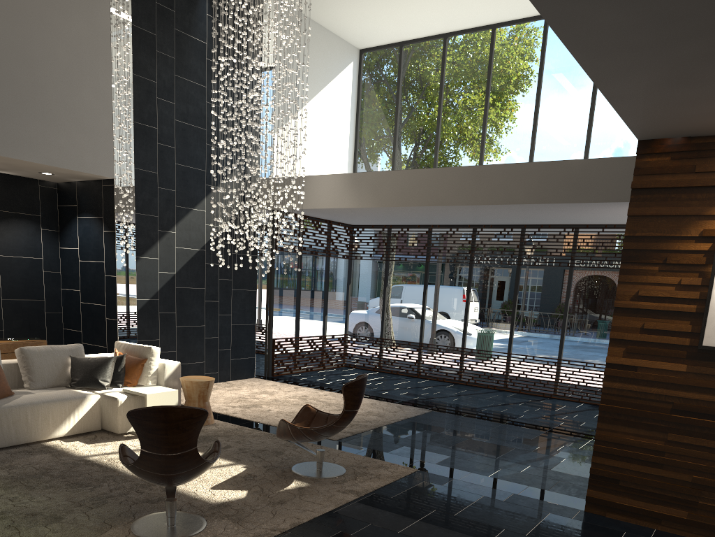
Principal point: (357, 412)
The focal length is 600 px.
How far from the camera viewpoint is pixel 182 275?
343 inches

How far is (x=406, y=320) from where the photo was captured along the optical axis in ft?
37.7

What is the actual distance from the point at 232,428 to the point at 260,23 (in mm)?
5155

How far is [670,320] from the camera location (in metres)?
4.34

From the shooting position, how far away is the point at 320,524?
14.1ft

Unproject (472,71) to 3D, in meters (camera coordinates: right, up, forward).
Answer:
(1.93, 5.74, 10.12)

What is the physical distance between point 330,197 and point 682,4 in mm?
7416

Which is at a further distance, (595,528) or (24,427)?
(24,427)

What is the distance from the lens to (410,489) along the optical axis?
5.14m

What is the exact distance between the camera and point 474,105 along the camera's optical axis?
33.4ft

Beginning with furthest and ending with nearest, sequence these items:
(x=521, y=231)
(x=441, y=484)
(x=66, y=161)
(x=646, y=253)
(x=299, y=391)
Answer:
(x=521, y=231)
(x=299, y=391)
(x=66, y=161)
(x=441, y=484)
(x=646, y=253)

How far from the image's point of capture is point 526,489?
5.34 metres

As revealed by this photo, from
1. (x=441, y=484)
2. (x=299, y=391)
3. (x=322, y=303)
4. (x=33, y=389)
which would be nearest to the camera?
(x=441, y=484)

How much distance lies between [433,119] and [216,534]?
921 centimetres

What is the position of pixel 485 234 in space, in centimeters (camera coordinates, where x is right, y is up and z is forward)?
(219, 306, 1031)

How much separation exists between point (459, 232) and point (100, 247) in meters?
5.95

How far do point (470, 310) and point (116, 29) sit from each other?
664 centimetres

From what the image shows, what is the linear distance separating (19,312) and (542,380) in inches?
314

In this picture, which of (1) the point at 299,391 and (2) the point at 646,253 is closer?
(2) the point at 646,253

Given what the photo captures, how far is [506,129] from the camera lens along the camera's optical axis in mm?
9943

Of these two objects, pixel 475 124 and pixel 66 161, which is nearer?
pixel 66 161

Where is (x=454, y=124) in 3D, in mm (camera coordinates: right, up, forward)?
(1686, 4999, 10421)

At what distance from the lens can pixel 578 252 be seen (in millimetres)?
9588
